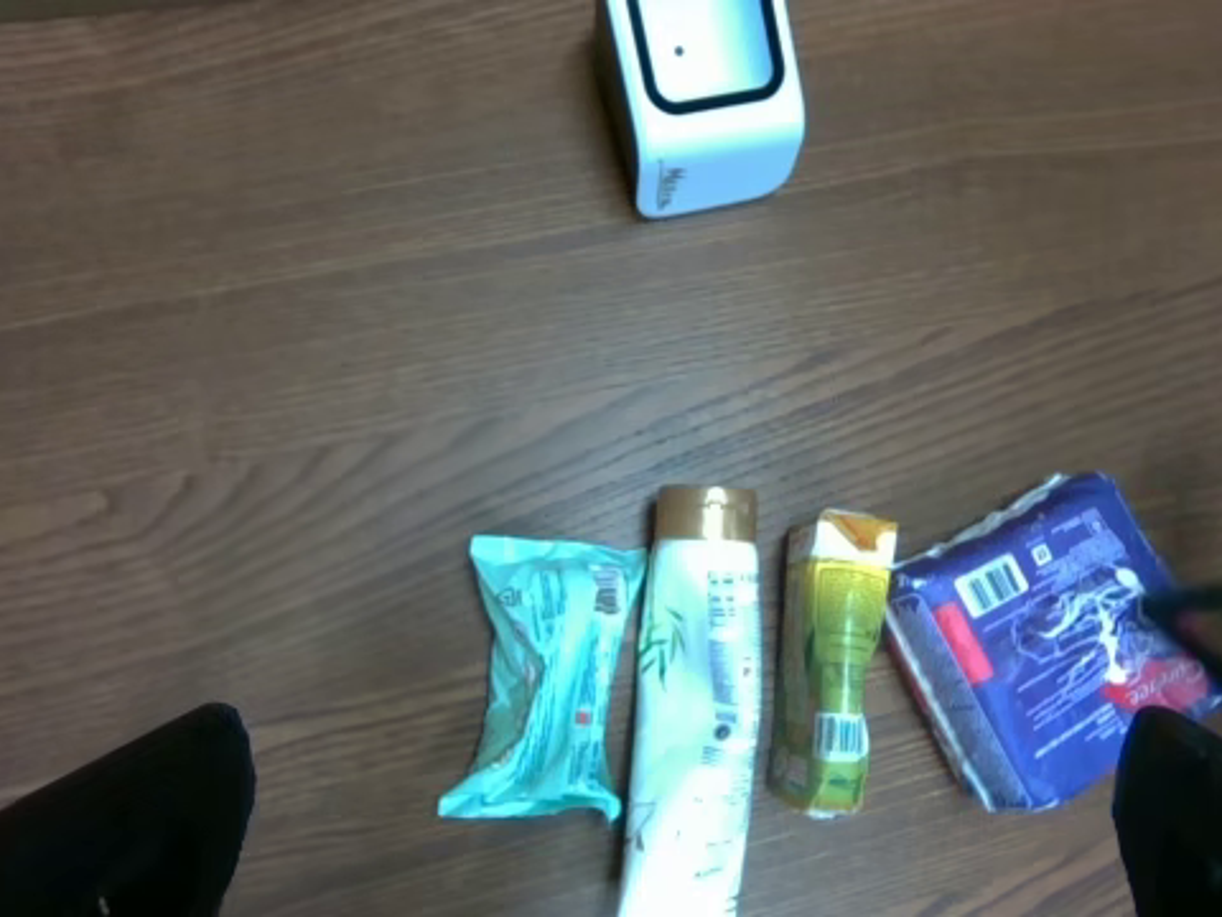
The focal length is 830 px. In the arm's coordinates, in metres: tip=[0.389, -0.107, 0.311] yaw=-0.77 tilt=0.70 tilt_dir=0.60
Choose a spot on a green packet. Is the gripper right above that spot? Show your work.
Green packet: at (556, 584)
Where the gripper would land: (563, 675)
Gap right in the picture ≈ -0.004 m
Gap up in the picture ≈ 0.040 m
Picture right, in the arm's axes = (cos(yaw), sin(yaw)) = (cos(-0.77), sin(-0.77)) = (0.718, -0.696)
Picture up, in the arm's axes = (-sin(yaw), cos(yaw)) = (0.696, 0.718)
Move = gap right × picture right + gap up × picture up = -0.004 × (0.718, -0.696) + 0.040 × (0.696, 0.718) = (0.025, 0.032) m
Goal = tip + move = (0.389, -0.107) + (0.025, 0.032) = (0.414, -0.075) m
Distance to move = √(0.025² + 0.032²) = 0.041 m
Lined up (within 0.02 m)? 0.041 ≥ 0.02, so no
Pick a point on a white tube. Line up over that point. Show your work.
White tube: at (703, 612)
Where the gripper would land: (563, 675)
Gap right in the picture ≈ 0.061 m
Gap up in the picture ≈ 0.027 m
Picture right, in the arm's axes = (cos(yaw), sin(yaw)) = (cos(-0.77), sin(-0.77)) = (0.718, -0.696)
Picture up, in the arm's axes = (-sin(yaw), cos(yaw)) = (0.696, 0.718)
Move = gap right × picture right + gap up × picture up = 0.061 × (0.718, -0.696) + 0.027 × (0.696, 0.718) = (0.063, -0.023) m
Goal = tip + move = (0.389, -0.107) + (0.063, -0.023) = (0.452, -0.130) m
Distance to move = √(0.063² + (-0.023)²) = 0.067 m
Lined up to begin with (within 0.02 m)? 0.067 ≥ 0.02, so no
